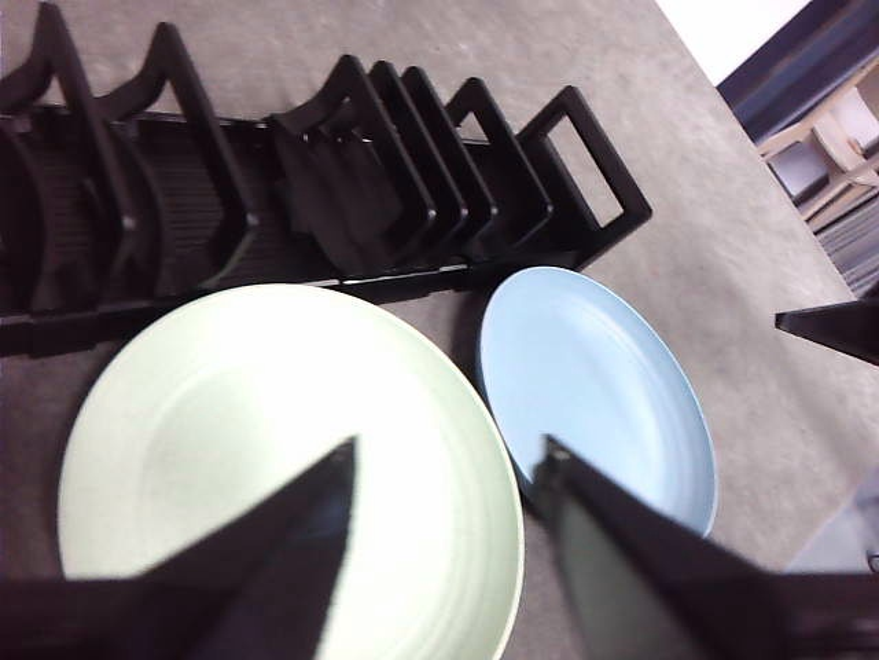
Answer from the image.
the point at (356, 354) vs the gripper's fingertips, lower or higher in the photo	higher
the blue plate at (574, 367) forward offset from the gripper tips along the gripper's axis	292 millimetres
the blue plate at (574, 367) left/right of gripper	right
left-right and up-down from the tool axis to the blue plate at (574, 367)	right: 86 millimetres, down: 105 millimetres
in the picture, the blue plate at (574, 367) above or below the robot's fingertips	above
